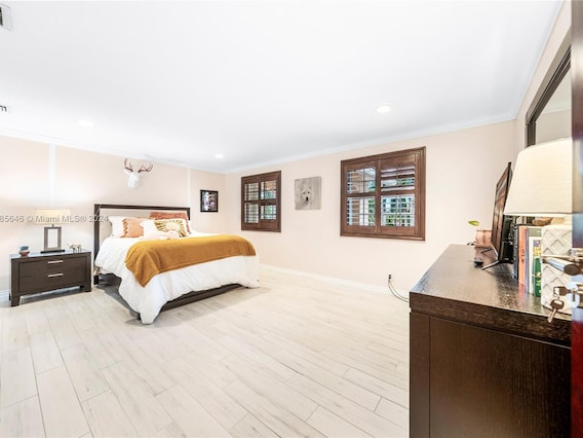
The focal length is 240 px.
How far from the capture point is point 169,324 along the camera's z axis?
8.39 ft

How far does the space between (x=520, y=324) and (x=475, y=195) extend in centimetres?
274

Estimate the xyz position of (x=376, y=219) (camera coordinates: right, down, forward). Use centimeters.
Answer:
(128, 1, 350)

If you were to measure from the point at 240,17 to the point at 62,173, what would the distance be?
3.98 m

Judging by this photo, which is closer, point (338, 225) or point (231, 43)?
point (231, 43)

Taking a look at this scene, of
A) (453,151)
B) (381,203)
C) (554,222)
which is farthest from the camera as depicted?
(381,203)

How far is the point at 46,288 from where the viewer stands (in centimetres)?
327

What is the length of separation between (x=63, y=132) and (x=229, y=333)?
11.7 feet

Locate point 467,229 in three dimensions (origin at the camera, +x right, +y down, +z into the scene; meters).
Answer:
(2.19, 0.13, 2.83)

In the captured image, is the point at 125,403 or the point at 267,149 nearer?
the point at 125,403

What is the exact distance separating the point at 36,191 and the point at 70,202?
1.23 feet

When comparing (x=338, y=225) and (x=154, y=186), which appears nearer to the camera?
(x=338, y=225)

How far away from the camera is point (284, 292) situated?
3551mm

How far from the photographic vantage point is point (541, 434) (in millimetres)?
578

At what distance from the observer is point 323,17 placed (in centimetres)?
141

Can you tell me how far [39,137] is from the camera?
11.8ft

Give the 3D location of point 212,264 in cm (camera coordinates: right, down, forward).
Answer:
(-104, 61, 328)

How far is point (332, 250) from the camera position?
4.04m

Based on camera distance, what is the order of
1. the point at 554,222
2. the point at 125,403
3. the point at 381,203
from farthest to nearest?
the point at 381,203 > the point at 125,403 > the point at 554,222

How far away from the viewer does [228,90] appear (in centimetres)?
228

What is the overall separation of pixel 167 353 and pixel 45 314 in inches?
74.6

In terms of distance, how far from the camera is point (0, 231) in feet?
11.2

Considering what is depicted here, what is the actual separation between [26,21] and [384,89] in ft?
8.31
